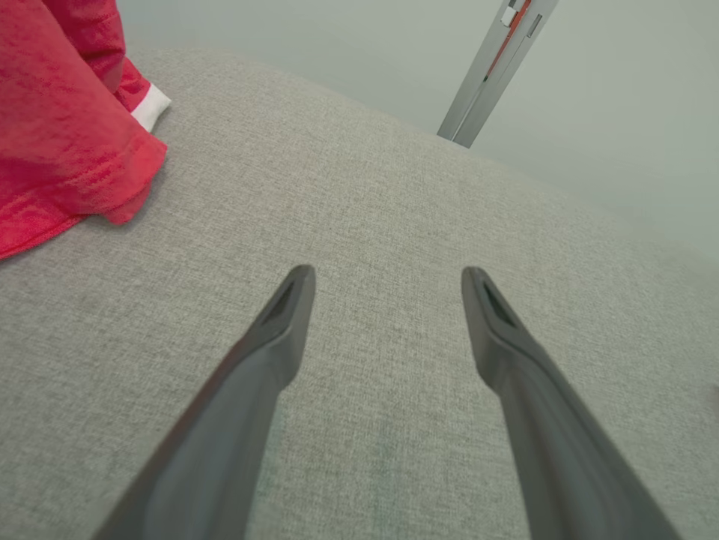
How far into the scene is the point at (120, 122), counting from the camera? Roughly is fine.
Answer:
7 inches
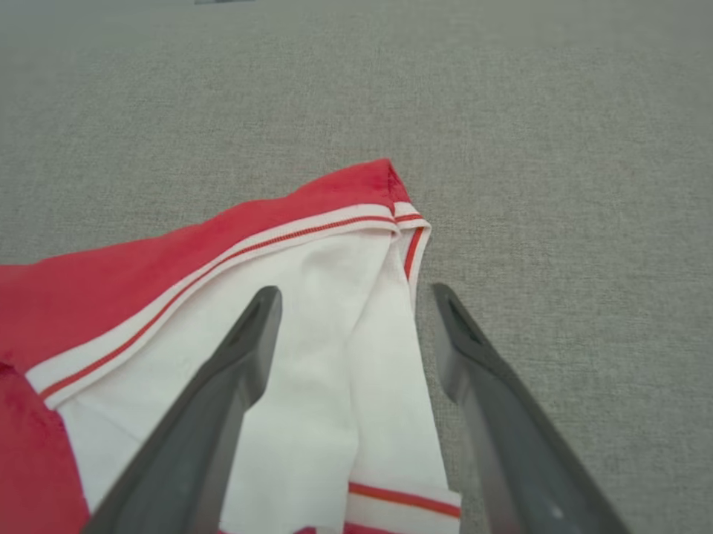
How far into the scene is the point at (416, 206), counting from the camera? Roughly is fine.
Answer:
8 inches
